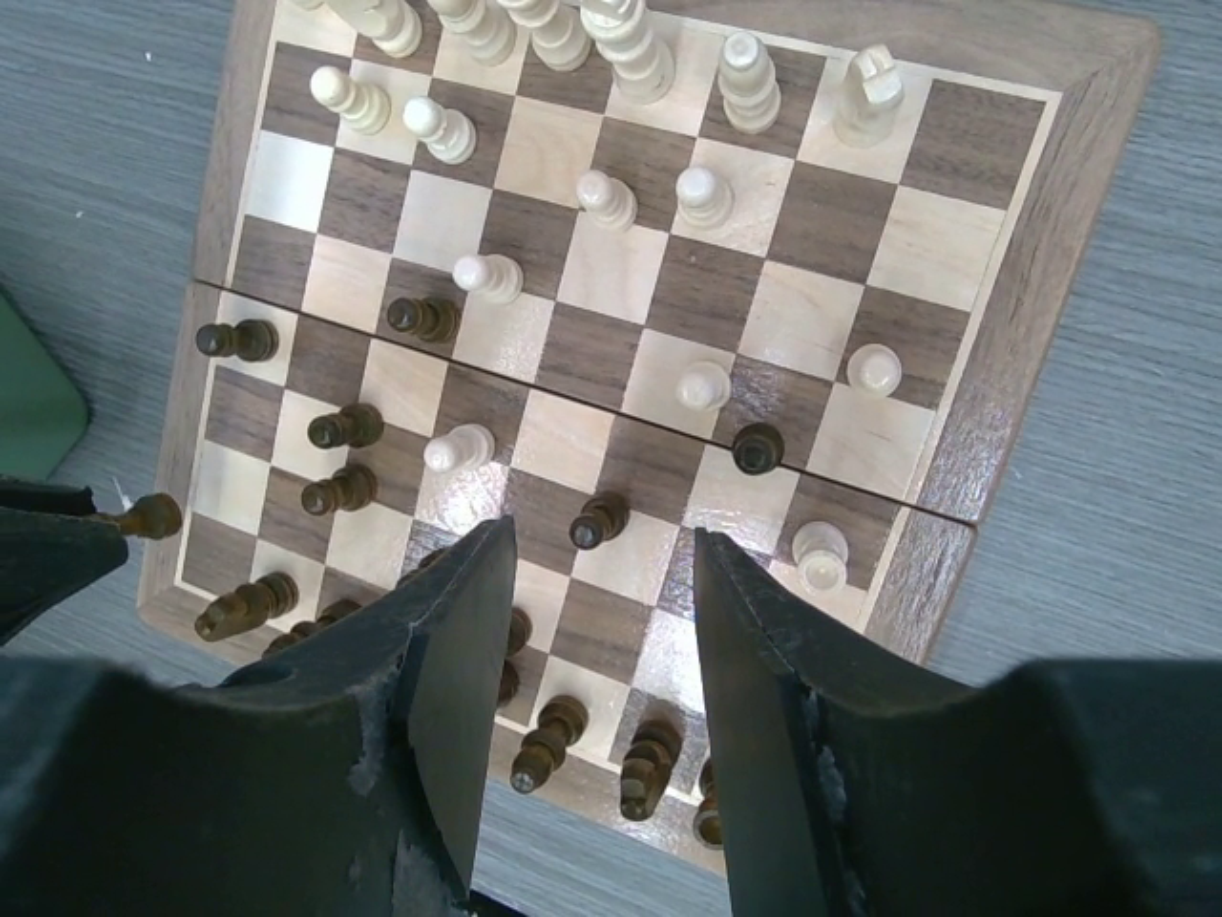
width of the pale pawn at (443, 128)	14 mm
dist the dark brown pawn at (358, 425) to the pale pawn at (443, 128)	99 mm
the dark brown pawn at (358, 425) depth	252 mm
